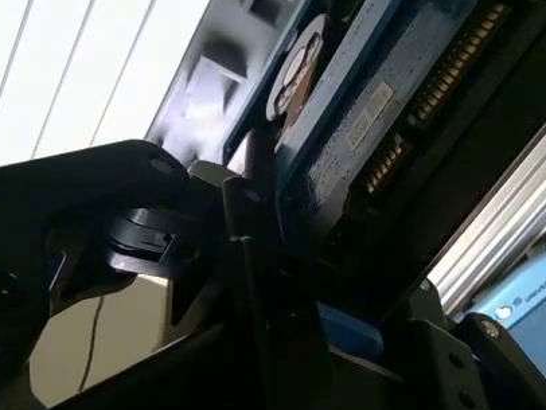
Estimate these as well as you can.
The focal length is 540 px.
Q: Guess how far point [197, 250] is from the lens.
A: It's 11.5 cm away.
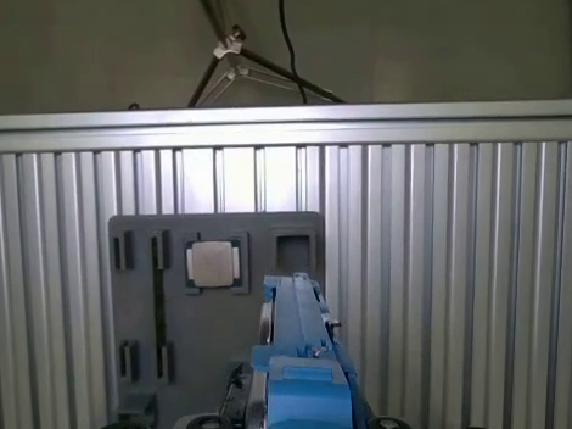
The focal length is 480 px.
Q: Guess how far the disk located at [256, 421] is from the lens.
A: It's 11.4 cm away.
